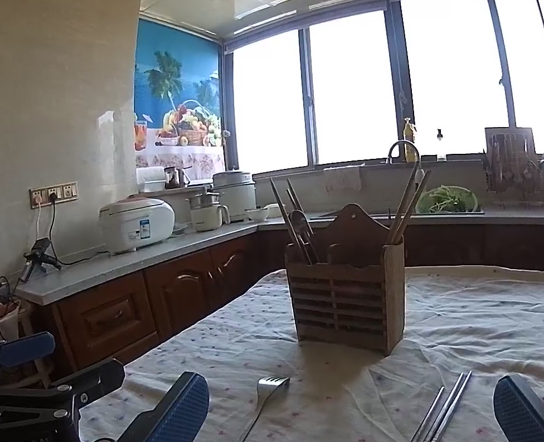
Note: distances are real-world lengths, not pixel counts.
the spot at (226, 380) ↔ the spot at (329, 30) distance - 2.44m
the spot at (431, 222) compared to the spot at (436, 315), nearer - The spot at (436, 315)
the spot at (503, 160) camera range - 1.38m
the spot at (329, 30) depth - 2.20m
